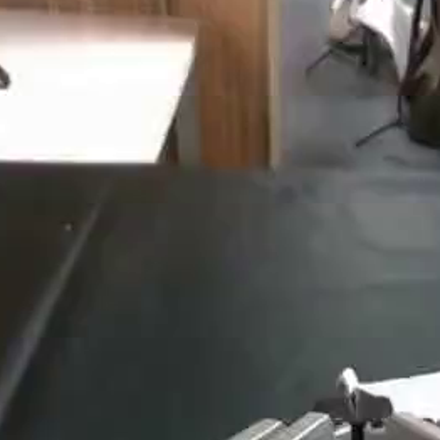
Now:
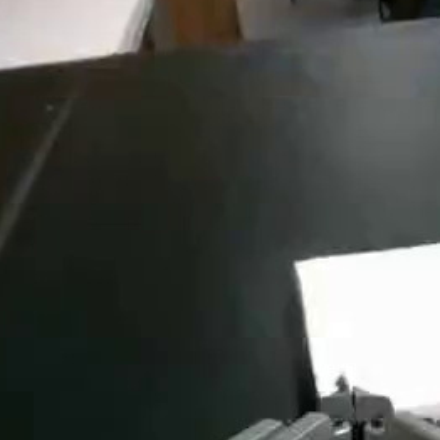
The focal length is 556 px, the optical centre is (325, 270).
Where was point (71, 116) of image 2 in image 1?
[90, 242]
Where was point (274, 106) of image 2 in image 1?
[326, 267]
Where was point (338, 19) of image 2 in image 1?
[350, 98]
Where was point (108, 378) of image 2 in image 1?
out of view
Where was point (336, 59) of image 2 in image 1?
[393, 211]
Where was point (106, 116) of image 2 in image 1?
[131, 249]
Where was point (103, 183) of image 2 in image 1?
[122, 353]
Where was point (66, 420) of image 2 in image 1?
out of view
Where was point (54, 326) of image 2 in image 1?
out of view
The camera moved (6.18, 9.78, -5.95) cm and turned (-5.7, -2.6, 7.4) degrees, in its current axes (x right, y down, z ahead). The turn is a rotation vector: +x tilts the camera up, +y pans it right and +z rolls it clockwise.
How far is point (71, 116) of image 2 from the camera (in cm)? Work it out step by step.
Match in image 1: (90, 242)
Lens distortion: small
Corrected for the turn = (90, 242) rotated by (5.7, 2.6, -7.4) degrees = (112, 216)
Parallax in y = 216 - 116 = 100 px
Pixels from centre = 216 - 270 = -54 px
Depth = (focal length × move down - pixels from centre × move ahead) / parallax = (556 × 9.78 - (-54) × (-5.95)) / 100 = (5437.68 - 321.3) / 100 = 5116.38 / 100 = 51.2 cm
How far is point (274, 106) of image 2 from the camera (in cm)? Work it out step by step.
Match in image 1: (326, 267)
Lens distortion: small
Corrected for the turn = (326, 267) rotated by (5.7, 2.6, -7.4) degrees = (347, 210)
Parallax in y = 210 - 106 = 104 px
Pixels from centre = 210 - 270 = -60 px
Depth = (focal length × move down - pixels from centre × move ahead) / parallax = (556 × 9.78 - (-60) × (-5.95)) / 104 = (5437.68 - 357) / 104 = 5080.68 / 104 = 48.9 cm
